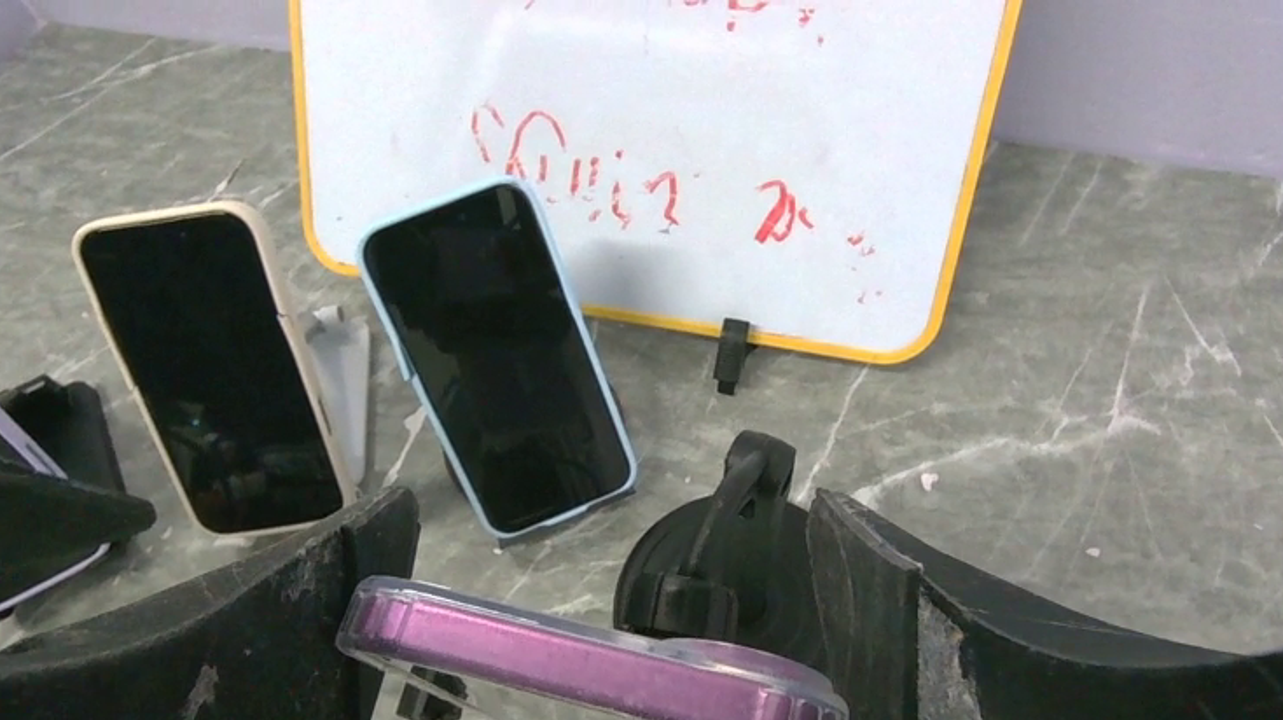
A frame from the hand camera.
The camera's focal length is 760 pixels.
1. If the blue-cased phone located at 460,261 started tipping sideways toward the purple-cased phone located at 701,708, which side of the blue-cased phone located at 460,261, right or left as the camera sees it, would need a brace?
right
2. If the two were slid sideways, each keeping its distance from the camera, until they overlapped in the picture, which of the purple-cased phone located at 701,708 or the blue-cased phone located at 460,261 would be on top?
the purple-cased phone
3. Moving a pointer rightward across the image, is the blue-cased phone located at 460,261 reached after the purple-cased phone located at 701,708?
no
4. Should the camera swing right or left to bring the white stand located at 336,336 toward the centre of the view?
left
